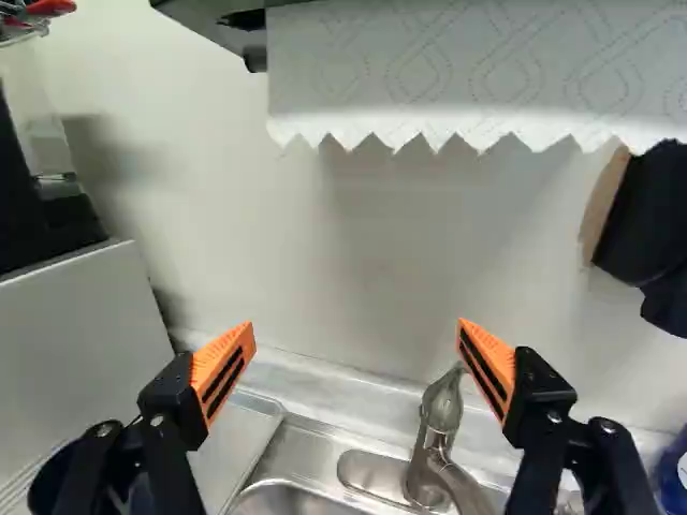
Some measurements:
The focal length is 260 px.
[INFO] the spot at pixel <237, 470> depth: 39 cm.
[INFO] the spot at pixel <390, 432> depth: 45 cm.
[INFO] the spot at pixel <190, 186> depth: 41 cm.
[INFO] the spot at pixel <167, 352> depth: 48 cm.
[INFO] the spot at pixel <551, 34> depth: 11 cm.
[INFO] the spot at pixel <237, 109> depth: 34 cm.
